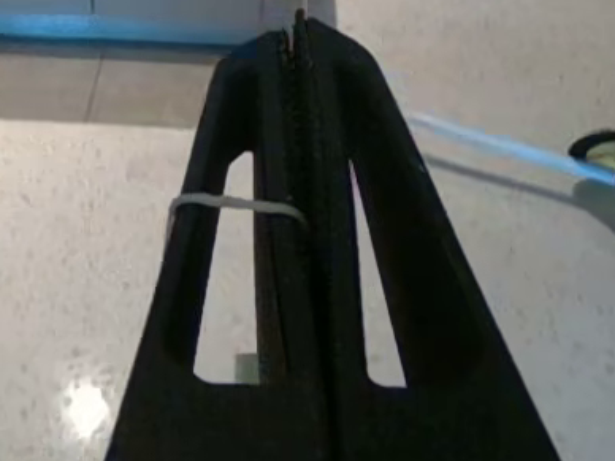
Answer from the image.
Compared with the spot at x=420, y=68, is the spot at x=268, y=125 farther from the camera? (yes/no)

no

Compared with the spot at x=400, y=430, is the spot at x=604, y=442 farther from the camera? (yes/no)

yes

Compared with the spot at x=604, y=233, is the spot at x=552, y=83 farther from the camera? (yes/no)

yes

Please tell me the depth of the spot at x=116, y=227 as seen from the camera.

45.6 centimeters

how far apart the spot at x=604, y=442 and the spot at x=552, y=83

21.6 centimeters

What's the 3D distance the spot at x=116, y=227 to the spot at x=268, y=125?

35.6 centimeters

How far apart, point to point, are the spot at x=400, y=430 and the spot at x=420, y=68?

48.9 centimeters

